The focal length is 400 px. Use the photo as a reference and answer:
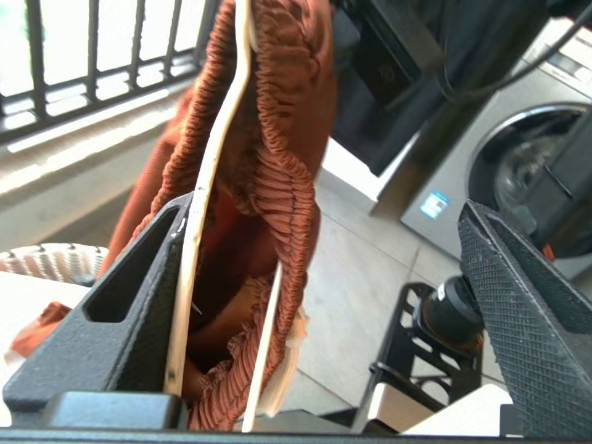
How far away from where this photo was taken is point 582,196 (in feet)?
1.200

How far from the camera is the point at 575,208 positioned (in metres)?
0.374

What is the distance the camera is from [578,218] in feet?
1.252

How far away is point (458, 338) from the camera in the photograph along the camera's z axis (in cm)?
53.7

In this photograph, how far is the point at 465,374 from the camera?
1.774 feet
